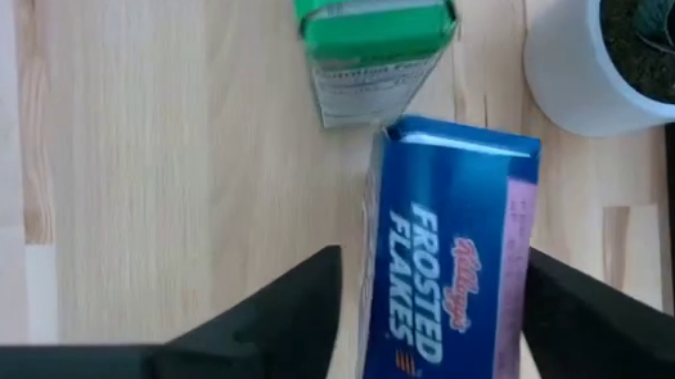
Relative to my fingers, the potted plant is on my right.
Aligning the TCP with the box at <376, 13> requires a shift to the left.
Ignoring sideways offset, the potted plant is ahead of the fingertips along the gripper's axis by 11.1 centimetres.
The gripper's vertical error to the box at <376, 13>, expressed in its own frame, is 6.1 centimetres up.
